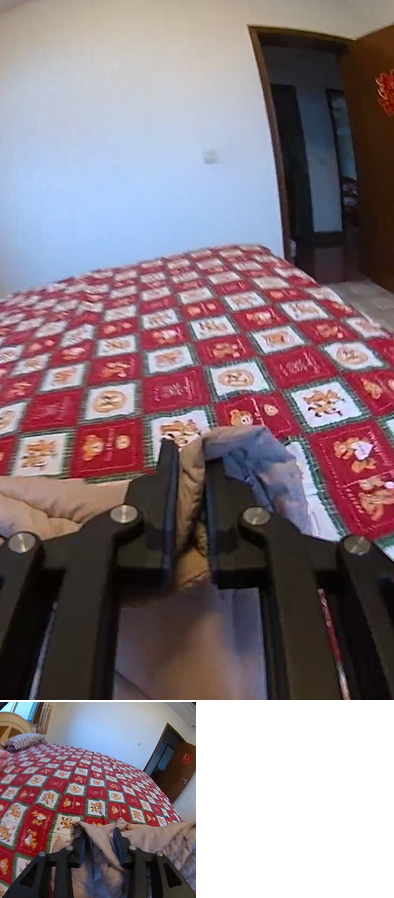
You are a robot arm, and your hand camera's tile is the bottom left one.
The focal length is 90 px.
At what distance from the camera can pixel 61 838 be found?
215 millimetres

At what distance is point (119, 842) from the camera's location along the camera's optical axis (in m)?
0.081

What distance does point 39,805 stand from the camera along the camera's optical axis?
0.852ft

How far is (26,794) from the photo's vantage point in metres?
0.271

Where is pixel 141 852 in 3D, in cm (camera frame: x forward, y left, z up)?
(6.4, -3.7, -4.5)

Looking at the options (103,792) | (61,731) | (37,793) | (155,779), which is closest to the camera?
(37,793)

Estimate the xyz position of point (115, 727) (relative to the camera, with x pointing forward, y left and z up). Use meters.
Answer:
(1.488, -0.357, 1.541)

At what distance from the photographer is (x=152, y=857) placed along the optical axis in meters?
0.058

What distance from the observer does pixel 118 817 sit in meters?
0.341

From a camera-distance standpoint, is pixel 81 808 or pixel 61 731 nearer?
pixel 81 808

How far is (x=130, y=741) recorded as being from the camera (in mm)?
1696

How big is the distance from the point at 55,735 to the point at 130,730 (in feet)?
5.237

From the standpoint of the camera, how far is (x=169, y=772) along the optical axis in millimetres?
1988

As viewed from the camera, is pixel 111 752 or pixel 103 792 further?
pixel 111 752

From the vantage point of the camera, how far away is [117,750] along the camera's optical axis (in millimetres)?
1833

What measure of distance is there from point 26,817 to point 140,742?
2336 mm

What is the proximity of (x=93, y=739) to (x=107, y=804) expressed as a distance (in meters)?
1.820

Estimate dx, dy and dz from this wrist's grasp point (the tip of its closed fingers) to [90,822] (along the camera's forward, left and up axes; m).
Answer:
(0.164, 0.027, -0.029)

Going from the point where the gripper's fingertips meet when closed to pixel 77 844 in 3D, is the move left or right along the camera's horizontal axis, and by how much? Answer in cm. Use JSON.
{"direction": "left", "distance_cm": 2.2}

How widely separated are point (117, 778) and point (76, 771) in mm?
291

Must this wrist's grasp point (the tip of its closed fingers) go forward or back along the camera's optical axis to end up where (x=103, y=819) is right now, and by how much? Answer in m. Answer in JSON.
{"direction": "forward", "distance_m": 0.190}

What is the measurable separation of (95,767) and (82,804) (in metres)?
0.401

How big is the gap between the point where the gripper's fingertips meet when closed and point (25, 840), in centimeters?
19.6

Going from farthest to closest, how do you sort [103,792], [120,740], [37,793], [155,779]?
[155,779], [120,740], [103,792], [37,793]

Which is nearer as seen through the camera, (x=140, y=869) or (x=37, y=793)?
(x=140, y=869)

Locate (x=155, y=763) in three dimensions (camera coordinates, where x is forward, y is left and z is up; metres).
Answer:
(3.416, -2.606, 1.733)

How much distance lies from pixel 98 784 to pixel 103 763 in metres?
0.419
